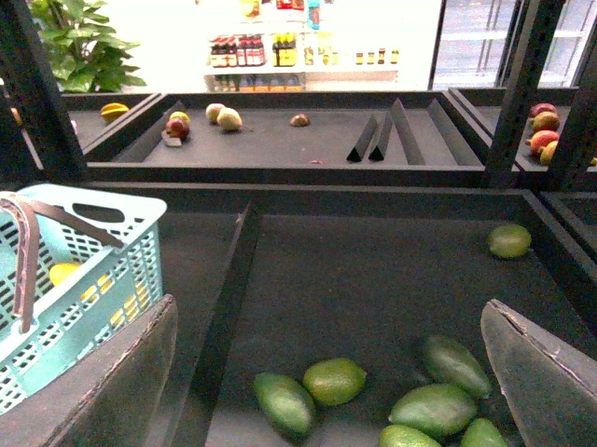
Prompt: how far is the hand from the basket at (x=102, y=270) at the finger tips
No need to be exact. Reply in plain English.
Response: It measures 43 centimetres.

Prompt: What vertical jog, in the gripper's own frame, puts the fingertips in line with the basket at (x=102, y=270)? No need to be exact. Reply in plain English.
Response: Go 20 centimetres down.

